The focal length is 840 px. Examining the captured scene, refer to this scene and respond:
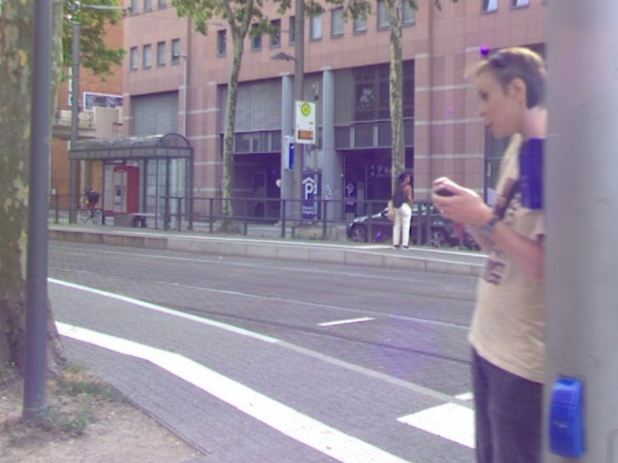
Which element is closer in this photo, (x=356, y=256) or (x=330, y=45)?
(x=356, y=256)

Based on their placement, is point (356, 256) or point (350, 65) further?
point (350, 65)

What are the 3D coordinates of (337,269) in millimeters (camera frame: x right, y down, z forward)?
(599, 712, 16627)

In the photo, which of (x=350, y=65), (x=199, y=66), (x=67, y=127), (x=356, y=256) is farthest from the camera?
(x=67, y=127)

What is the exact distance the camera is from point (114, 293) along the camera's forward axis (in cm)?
1288

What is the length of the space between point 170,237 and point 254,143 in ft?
65.3

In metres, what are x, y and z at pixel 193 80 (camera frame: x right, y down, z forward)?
(-6.05, -7.87, 45.15)

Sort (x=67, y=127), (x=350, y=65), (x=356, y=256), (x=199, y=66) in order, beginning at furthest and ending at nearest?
1. (x=67, y=127)
2. (x=199, y=66)
3. (x=350, y=65)
4. (x=356, y=256)

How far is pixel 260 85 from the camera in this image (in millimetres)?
41279

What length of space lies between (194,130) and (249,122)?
4.58 m

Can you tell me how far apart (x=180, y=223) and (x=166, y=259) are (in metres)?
5.63

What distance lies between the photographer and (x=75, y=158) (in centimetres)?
5810

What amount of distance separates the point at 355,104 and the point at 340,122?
1115mm

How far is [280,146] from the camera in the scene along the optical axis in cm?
4044

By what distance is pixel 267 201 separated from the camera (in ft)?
147

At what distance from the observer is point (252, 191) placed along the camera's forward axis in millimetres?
45313

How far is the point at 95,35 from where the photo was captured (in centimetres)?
3450

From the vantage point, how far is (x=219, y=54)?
1712 inches

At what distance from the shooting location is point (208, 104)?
43875mm

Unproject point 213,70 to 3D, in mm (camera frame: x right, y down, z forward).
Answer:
(-4795, -8124, 43481)

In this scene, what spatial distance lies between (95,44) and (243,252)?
20039mm

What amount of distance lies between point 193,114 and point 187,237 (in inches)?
934
